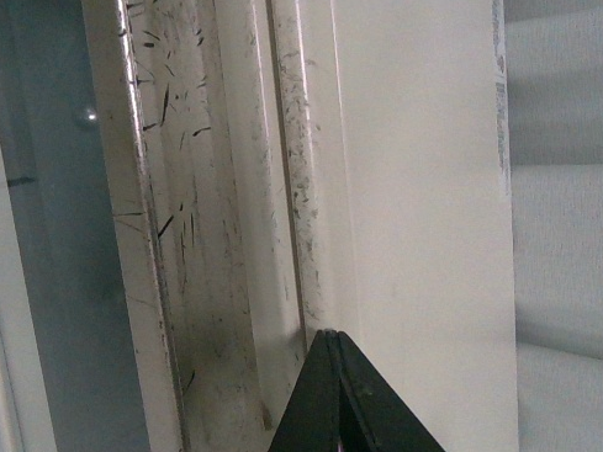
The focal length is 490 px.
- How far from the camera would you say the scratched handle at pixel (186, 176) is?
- 92 mm
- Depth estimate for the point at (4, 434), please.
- 232 mm
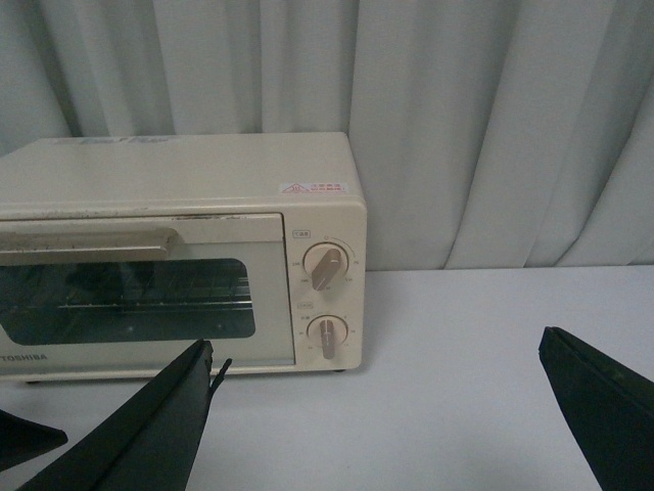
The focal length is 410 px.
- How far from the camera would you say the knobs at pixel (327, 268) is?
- 323 mm
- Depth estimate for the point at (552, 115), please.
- 438 mm
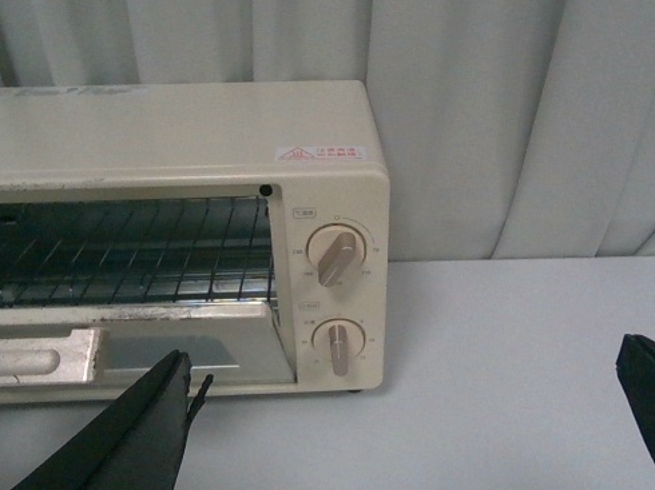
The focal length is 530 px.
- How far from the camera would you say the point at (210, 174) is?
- 305 mm
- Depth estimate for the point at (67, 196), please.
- 307 mm
